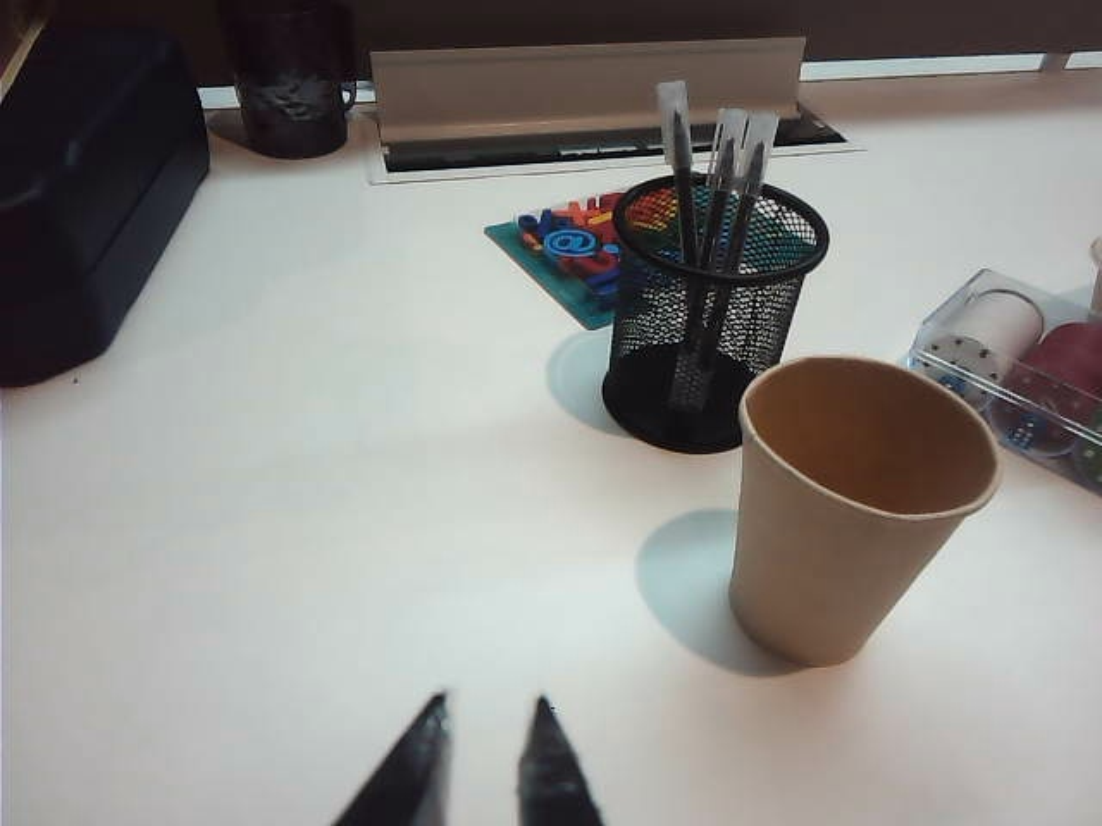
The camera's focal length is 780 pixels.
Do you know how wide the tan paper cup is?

Approx. 7.1 cm

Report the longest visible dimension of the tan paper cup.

Approx. 10.5 cm

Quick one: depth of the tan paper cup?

Approx. 28.6 cm

